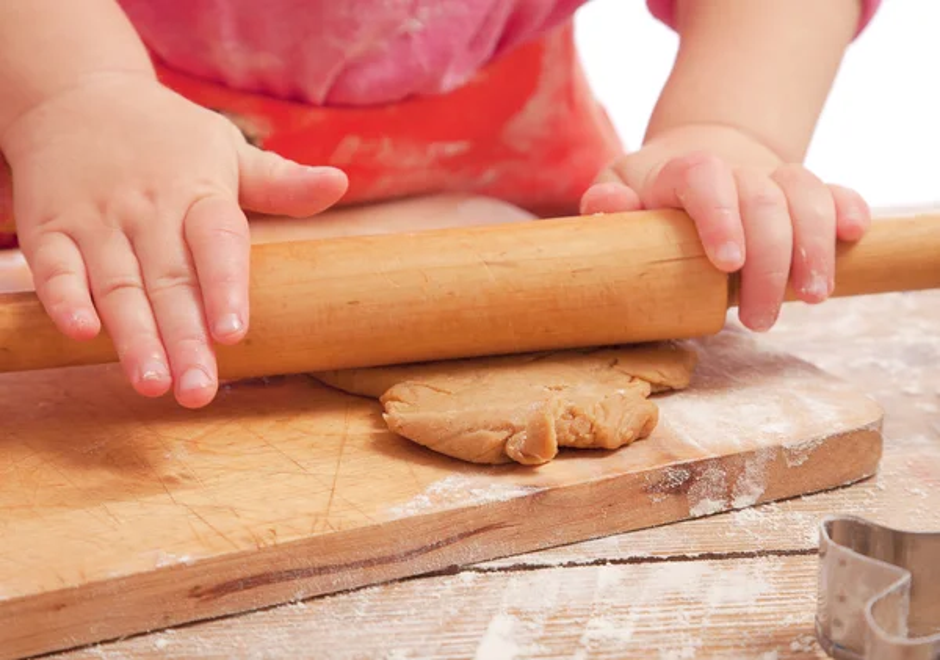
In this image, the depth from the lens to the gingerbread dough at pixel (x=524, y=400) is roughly 21.6 in.
